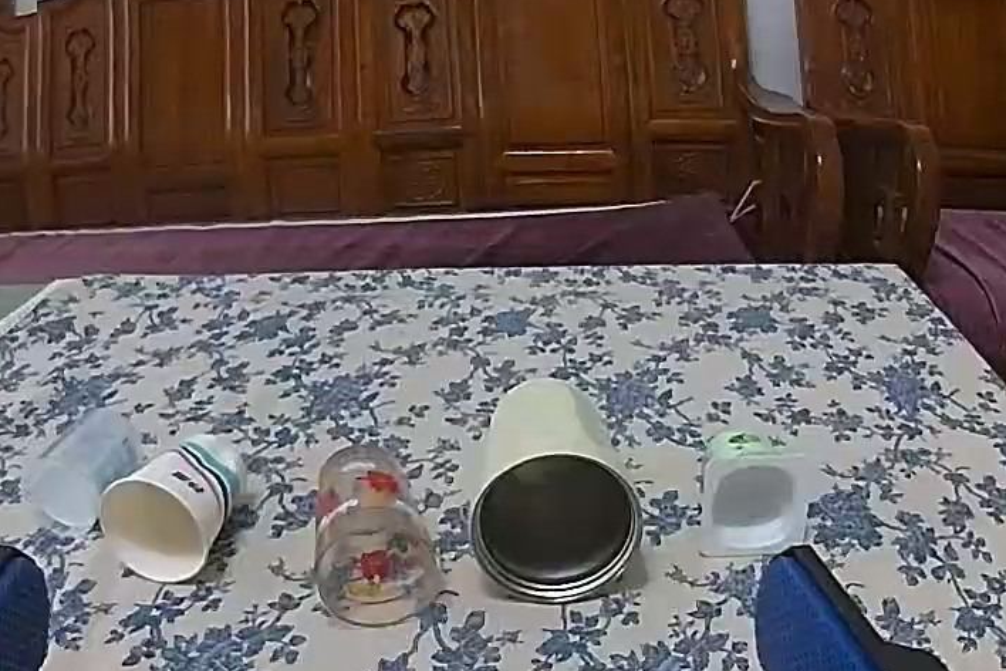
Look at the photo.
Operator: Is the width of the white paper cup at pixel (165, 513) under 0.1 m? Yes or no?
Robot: yes
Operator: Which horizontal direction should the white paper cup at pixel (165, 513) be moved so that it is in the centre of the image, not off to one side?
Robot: right
